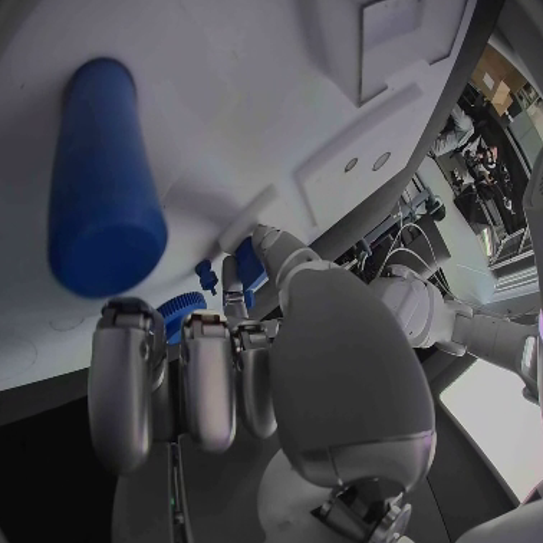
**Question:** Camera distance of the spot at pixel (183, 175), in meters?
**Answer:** I'd estimate 0.072 meters.

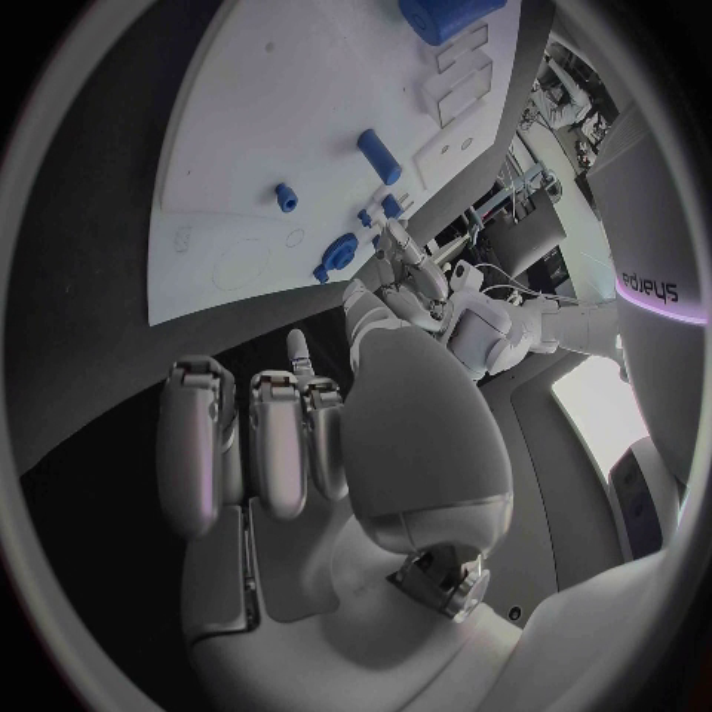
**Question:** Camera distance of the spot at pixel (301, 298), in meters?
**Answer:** I'd estimate 0.371 meters.

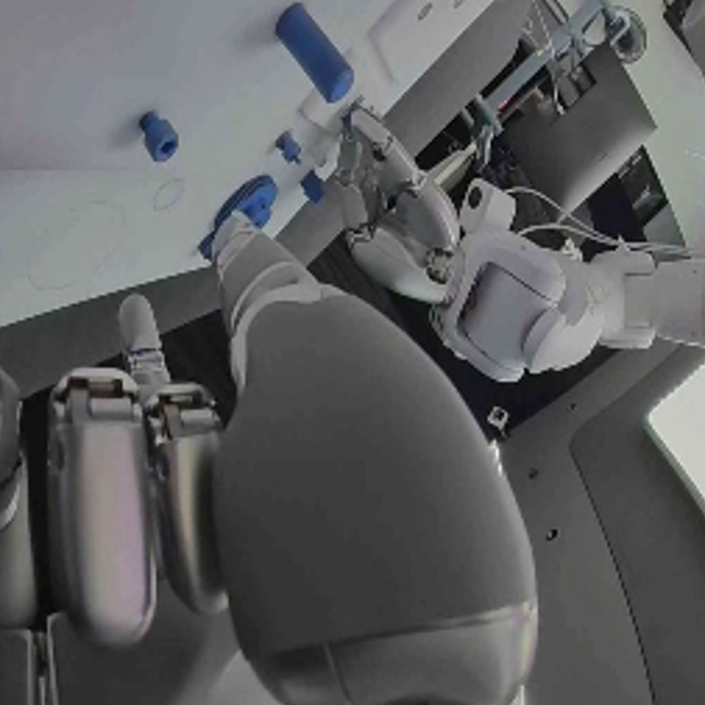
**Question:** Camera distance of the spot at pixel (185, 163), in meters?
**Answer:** I'd estimate 0.185 meters.

